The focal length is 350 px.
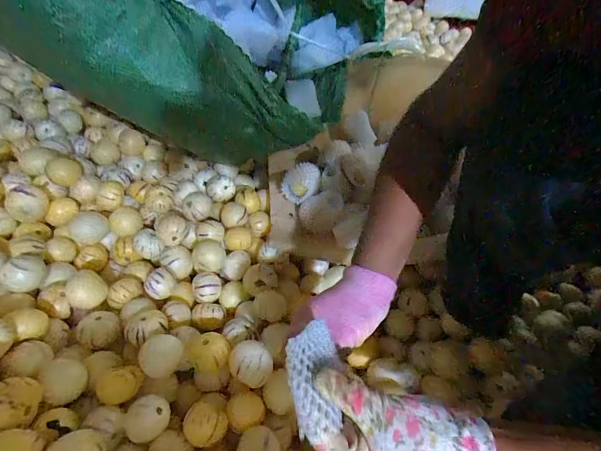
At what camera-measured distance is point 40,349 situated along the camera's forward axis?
1.309ft

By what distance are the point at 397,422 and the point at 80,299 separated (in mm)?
439

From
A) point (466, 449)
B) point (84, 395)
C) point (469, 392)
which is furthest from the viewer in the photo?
point (469, 392)

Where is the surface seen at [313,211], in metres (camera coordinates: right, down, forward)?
(0.022, -0.025, 0.606)

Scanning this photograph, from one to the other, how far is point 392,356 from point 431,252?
0.176 meters

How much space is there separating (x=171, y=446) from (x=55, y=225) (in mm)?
417

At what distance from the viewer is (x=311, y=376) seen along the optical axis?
25.9cm

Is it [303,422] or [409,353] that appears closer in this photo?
[303,422]

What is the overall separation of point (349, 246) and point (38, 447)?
0.426m

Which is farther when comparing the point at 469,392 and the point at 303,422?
the point at 469,392

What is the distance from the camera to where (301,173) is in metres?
0.593

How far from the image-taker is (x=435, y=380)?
1.604 feet

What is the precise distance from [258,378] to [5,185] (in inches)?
19.96

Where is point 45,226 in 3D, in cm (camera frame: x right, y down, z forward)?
(-41.5, 0.1, 55.9)

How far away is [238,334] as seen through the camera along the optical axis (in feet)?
1.491

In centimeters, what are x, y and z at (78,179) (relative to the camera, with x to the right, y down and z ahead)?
(-36.8, -7.6, 57.0)

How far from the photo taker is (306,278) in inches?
22.78

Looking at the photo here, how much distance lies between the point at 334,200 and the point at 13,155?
0.570 metres

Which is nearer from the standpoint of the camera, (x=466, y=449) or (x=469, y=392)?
(x=466, y=449)

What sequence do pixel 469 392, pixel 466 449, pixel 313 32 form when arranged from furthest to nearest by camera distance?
pixel 313 32, pixel 469 392, pixel 466 449

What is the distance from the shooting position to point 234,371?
1.343 feet

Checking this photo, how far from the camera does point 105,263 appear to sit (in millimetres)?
569

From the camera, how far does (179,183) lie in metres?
0.642
